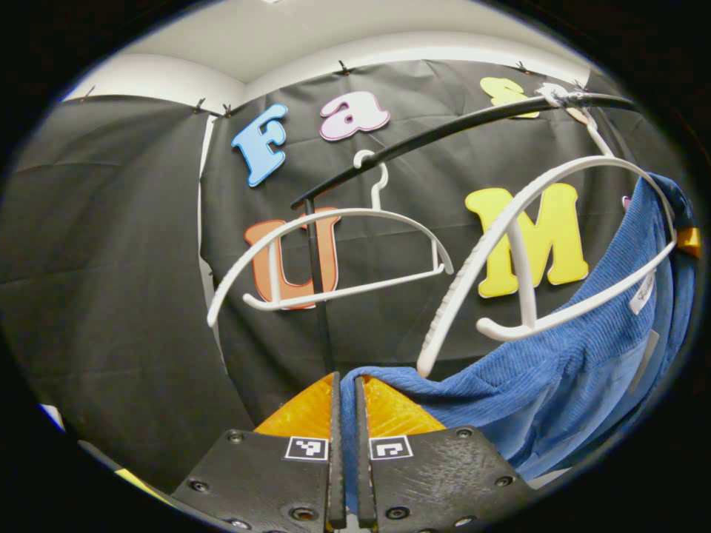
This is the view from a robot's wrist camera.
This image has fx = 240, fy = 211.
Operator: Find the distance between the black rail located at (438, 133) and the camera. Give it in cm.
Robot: 18.9
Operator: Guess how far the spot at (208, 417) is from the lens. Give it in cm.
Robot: 49.1
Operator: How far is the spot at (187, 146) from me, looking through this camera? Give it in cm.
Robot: 60.6
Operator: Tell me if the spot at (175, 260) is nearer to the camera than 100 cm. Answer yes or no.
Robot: Yes
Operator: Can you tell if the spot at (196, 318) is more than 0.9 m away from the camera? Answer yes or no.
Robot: No
